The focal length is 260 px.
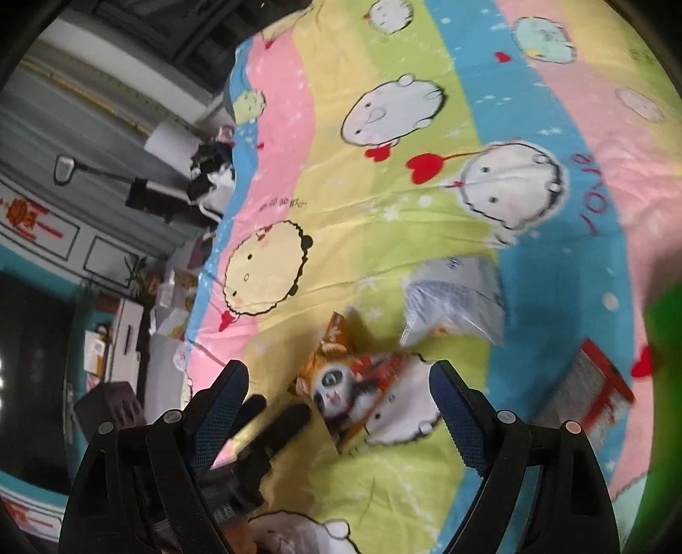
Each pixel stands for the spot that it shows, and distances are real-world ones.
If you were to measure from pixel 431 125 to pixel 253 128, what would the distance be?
1.123 ft

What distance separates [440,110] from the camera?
0.248 metres

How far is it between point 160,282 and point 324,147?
203.5 cm

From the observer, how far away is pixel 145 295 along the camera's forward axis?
5.543ft

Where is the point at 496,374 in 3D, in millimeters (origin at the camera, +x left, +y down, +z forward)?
(-105, 55, 146)

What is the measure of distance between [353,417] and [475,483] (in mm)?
100

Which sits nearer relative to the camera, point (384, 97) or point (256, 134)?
point (384, 97)

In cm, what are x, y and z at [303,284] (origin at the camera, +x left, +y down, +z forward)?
(3.7, -0.8, 27.2)

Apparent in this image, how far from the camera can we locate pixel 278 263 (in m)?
0.304

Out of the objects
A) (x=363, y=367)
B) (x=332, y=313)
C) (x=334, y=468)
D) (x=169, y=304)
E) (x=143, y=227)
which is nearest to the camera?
(x=363, y=367)

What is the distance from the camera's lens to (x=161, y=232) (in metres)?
1.602

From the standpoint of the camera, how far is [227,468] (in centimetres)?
10.1

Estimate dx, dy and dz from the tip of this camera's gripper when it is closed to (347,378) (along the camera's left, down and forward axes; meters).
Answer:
(-0.004, 0.016, 0.024)

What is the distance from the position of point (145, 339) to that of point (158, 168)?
123.7 cm

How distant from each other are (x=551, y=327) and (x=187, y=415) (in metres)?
0.202

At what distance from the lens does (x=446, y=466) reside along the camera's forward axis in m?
0.139

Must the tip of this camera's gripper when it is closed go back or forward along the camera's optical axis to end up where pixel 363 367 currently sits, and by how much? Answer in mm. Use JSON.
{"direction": "forward", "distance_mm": 25}

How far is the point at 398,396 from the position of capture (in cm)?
18.1

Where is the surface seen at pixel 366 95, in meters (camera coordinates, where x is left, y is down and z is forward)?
(-0.044, -0.310, 0.329)

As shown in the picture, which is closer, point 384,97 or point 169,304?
point 384,97

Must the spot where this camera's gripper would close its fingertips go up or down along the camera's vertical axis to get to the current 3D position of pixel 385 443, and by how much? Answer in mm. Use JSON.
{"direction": "down", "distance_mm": 76}

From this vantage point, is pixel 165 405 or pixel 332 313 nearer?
pixel 332 313

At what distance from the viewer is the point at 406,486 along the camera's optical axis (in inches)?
5.81

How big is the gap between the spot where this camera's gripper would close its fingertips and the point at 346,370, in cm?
2.8

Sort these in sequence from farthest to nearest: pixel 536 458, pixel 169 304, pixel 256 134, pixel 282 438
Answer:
pixel 169 304
pixel 256 134
pixel 282 438
pixel 536 458

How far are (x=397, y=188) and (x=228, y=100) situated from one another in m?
0.461

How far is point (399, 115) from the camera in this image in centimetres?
28.3
